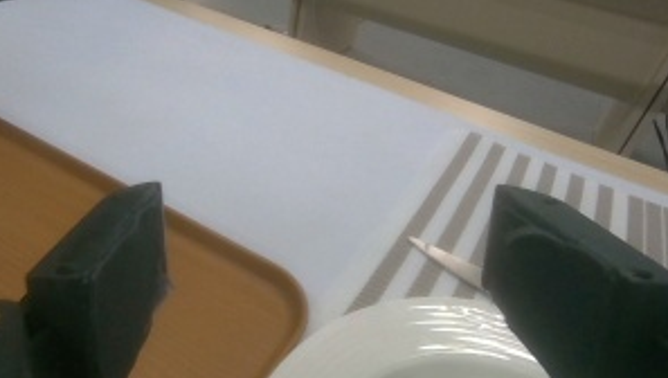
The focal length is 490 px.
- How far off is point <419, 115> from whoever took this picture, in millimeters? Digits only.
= 483
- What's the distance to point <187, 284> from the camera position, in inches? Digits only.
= 10.2
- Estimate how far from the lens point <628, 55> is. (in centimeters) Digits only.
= 141.7
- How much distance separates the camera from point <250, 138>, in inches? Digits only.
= 15.5
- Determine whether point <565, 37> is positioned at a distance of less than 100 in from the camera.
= Yes
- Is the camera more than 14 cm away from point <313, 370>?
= Yes
